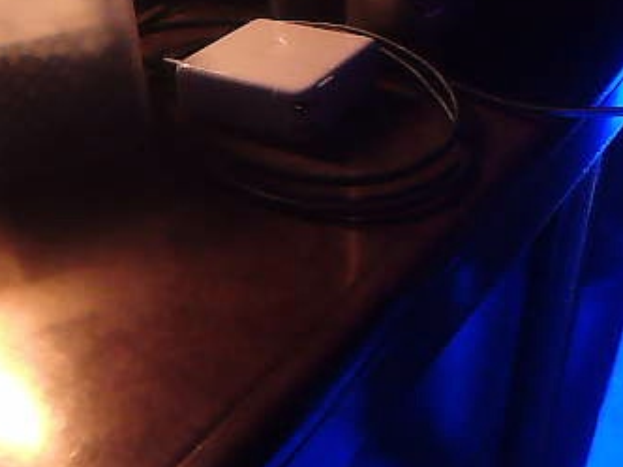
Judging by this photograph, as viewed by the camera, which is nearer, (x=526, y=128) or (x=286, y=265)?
(x=286, y=265)

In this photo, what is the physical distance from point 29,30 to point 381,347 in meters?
0.200

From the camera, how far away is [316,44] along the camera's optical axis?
0.450 metres

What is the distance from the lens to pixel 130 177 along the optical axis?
0.397 meters

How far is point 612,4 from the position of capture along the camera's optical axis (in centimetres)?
59.3

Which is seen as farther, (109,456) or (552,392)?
(552,392)

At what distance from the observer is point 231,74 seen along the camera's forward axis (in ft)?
1.380

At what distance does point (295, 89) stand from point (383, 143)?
49 mm

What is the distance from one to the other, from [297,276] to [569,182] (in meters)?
0.196

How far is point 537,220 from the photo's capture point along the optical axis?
1.396 ft

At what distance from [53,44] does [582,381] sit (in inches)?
30.10

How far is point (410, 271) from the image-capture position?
1.086 feet

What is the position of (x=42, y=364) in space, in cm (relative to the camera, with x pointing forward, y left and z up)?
(28.4, 9.0, -4.4)

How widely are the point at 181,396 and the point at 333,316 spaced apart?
6.5 cm

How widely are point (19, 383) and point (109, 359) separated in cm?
3.0

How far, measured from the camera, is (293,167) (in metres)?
0.394

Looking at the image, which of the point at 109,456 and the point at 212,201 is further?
the point at 212,201

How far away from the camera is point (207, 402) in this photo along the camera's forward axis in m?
0.267

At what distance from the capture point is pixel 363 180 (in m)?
0.381

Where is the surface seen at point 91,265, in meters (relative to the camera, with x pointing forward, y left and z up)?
(0.335, 0.087, -0.013)

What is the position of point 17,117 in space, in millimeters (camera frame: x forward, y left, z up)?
(381, 129, 51)

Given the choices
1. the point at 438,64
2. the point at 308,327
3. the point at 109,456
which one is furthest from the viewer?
the point at 438,64

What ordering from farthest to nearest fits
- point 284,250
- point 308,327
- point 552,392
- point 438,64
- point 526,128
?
point 552,392, point 438,64, point 526,128, point 284,250, point 308,327
